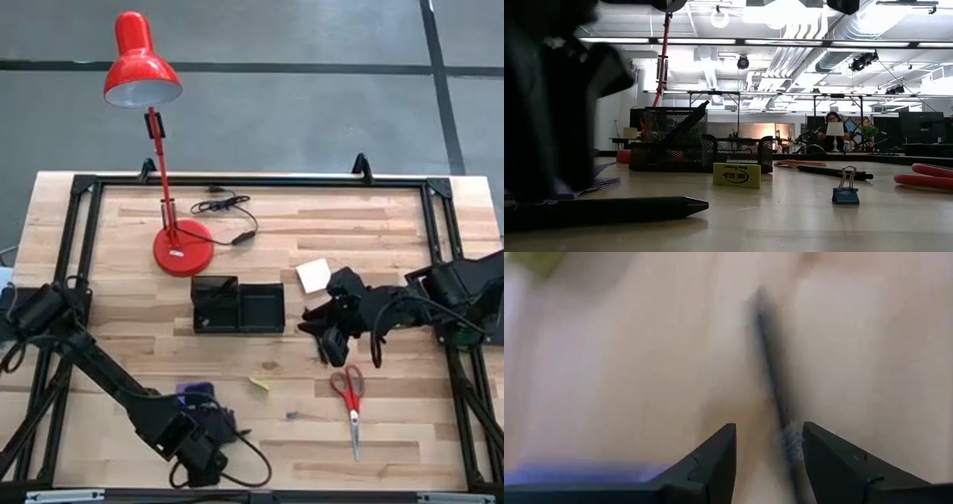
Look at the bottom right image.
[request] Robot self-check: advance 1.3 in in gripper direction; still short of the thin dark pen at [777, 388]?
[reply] no
